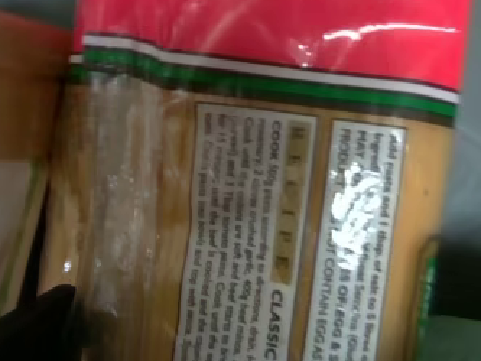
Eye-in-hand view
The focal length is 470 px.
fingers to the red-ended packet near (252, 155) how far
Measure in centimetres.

4.1 centimetres

